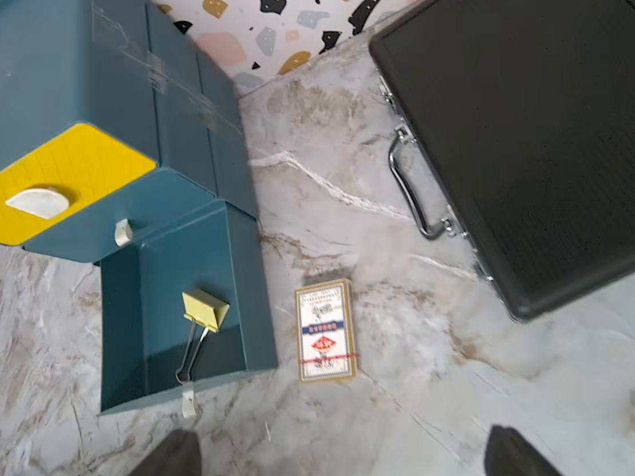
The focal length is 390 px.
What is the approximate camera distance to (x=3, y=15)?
14.98 inches

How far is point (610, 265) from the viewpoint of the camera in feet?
0.822

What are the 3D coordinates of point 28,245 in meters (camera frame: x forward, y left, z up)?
(0.398, 0.280, -0.007)

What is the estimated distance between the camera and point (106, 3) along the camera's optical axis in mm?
347

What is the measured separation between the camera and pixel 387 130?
426mm

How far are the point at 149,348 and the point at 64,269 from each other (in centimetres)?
22.0

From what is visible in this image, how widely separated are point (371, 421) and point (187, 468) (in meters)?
0.299

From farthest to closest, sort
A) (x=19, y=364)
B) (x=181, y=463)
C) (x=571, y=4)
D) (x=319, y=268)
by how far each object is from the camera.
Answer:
(x=19, y=364), (x=319, y=268), (x=571, y=4), (x=181, y=463)

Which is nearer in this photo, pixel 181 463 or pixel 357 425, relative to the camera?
pixel 181 463

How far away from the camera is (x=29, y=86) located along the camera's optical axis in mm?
321

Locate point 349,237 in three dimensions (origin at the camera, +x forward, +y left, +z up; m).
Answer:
(0.415, -0.036, 0.001)

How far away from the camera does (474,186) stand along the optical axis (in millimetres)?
304

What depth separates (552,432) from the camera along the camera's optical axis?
296 millimetres

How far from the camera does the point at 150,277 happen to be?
20.54 inches

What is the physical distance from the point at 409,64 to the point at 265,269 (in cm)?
25.8

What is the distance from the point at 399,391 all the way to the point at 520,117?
24.7cm

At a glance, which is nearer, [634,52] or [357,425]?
[634,52]

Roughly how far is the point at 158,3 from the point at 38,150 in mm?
231

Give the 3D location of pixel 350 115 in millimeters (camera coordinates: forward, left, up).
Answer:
(453, -41, 137)

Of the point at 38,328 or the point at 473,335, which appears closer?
the point at 473,335

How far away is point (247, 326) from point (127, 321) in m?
0.191

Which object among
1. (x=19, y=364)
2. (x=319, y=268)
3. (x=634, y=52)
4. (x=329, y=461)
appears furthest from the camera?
(x=19, y=364)

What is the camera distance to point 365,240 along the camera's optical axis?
0.406 meters
